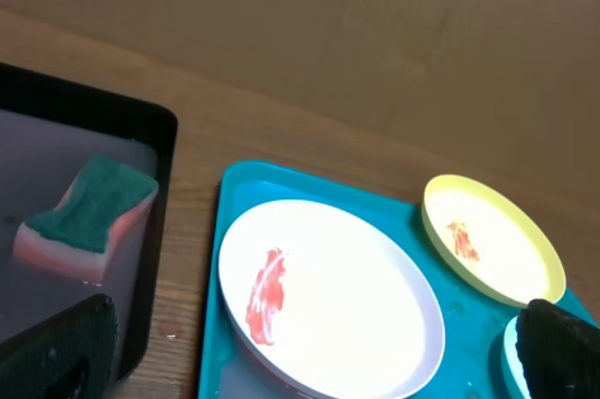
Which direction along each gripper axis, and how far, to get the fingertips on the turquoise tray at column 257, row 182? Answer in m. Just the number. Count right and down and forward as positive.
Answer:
(-0.062, 0.122, 0.300)
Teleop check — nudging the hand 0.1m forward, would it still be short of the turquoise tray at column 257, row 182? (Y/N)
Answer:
Y.
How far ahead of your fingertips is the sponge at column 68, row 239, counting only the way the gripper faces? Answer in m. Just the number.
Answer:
0.130
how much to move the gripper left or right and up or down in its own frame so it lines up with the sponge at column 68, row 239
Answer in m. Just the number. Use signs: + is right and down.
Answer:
(-0.149, 0.072)
